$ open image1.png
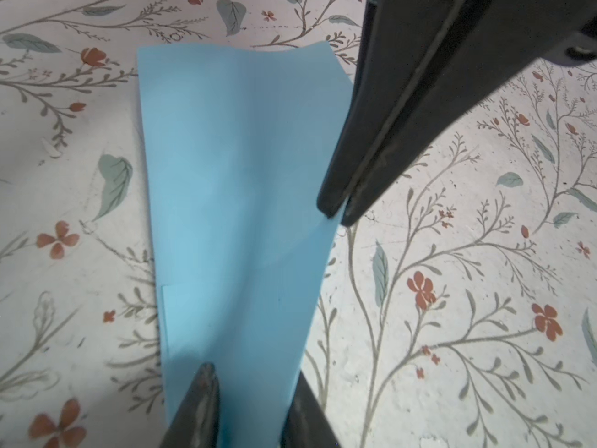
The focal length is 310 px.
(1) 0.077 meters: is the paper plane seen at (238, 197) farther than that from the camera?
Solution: yes
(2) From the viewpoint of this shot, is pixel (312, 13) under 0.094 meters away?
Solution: no
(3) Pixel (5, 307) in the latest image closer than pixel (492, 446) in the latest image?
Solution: yes
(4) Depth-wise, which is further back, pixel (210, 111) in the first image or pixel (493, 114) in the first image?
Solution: pixel (493, 114) in the first image
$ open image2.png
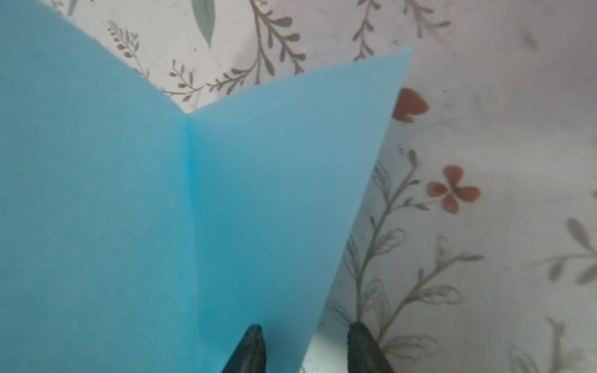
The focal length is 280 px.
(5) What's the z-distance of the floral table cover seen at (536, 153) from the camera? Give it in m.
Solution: about 0.06 meters
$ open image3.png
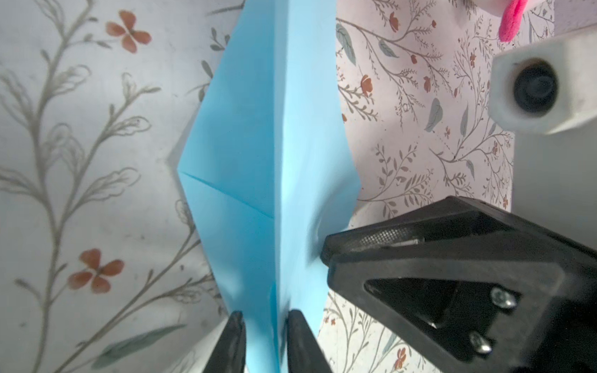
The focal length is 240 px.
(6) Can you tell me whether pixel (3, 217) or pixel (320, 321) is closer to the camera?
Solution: pixel (3, 217)
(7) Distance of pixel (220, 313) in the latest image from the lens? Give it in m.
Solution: about 0.10 meters
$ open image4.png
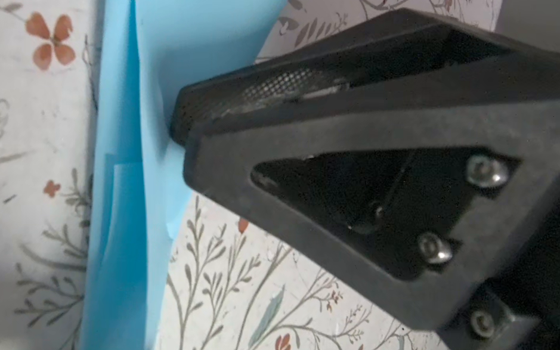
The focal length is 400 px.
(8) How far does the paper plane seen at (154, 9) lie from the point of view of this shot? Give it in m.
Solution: about 0.10 meters
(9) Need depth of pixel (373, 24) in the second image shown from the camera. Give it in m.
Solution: about 0.08 meters
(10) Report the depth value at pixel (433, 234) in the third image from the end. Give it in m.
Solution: about 0.08 meters
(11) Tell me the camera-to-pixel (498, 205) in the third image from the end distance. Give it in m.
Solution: about 0.07 meters
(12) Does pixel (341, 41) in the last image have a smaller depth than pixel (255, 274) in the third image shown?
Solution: no
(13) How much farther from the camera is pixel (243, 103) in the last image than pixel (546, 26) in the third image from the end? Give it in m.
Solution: 0.05 meters
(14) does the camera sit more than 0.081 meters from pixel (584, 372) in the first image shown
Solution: yes
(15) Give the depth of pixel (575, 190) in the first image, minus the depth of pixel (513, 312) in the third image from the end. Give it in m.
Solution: 0.17 meters
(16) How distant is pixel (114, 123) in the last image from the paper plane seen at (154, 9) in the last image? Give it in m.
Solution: about 0.03 meters
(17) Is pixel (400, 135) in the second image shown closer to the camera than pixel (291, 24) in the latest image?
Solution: yes
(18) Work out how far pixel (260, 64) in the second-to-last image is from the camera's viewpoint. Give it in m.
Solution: about 0.10 meters
